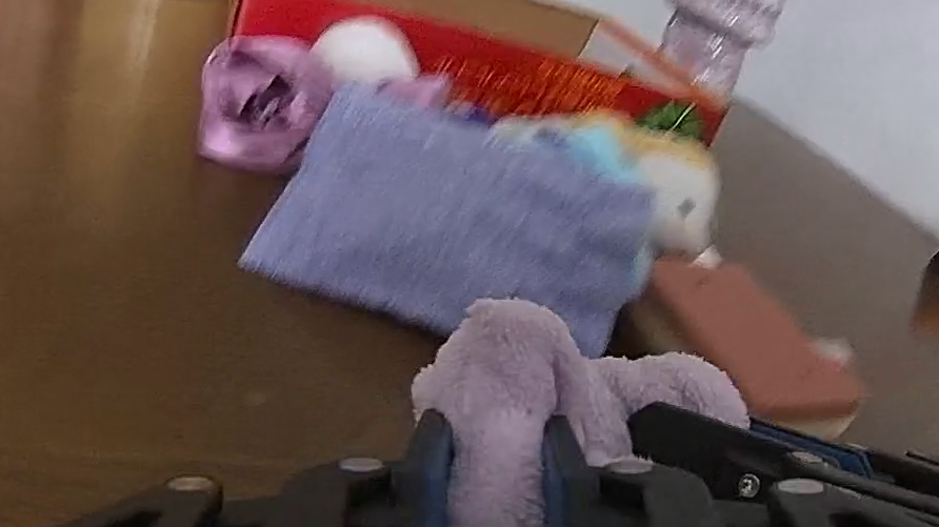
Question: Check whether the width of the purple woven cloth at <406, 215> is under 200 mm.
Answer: yes

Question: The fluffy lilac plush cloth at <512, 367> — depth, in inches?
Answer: 5.8 in

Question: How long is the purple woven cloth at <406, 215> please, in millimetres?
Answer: 138 mm

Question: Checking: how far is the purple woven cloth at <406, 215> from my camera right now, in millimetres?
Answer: 285 mm

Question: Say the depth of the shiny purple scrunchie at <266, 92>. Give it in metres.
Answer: 0.351 m

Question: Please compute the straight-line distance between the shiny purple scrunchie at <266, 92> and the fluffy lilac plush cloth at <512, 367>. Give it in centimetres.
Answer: 24.9 cm

